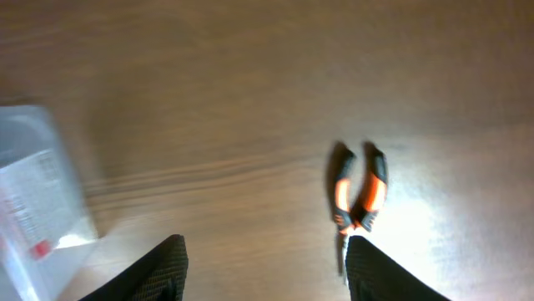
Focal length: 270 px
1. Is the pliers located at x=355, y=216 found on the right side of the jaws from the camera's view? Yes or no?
yes
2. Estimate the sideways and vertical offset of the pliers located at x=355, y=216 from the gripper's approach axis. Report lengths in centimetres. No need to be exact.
Go 10 cm to the right and 12 cm down.
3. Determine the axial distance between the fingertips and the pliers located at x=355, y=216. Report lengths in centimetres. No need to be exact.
17 cm from the fingertips.
